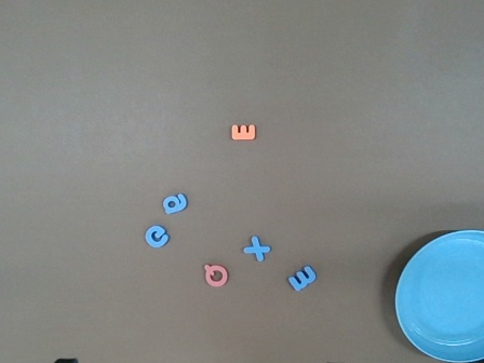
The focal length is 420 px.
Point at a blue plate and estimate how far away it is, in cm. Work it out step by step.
Pixel: (467, 287)
Edge pixels: (465, 230), (465, 361)
Size in the image = 361 - 230 = 131 px
True size ~ 19.6 cm
Depth = focal length * true size / size in the image = 420 * 19.6 / 131 = 62.8 cm
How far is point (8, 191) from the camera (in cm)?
62.2
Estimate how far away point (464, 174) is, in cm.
59.0
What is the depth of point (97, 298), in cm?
64.2
